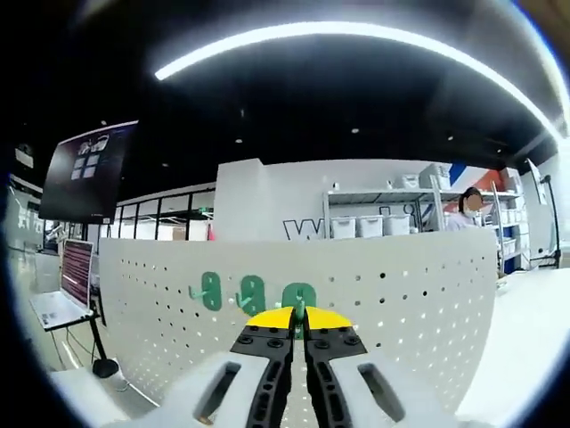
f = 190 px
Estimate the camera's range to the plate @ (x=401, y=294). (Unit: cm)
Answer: 15.8 centimetres.
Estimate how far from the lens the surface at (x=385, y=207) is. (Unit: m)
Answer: 2.667 metres.
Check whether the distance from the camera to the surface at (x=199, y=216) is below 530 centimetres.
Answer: Yes.
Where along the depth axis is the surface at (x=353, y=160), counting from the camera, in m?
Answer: 2.849 metres.
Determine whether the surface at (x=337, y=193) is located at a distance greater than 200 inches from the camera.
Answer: No.
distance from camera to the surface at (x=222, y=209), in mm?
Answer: 2750 millimetres.
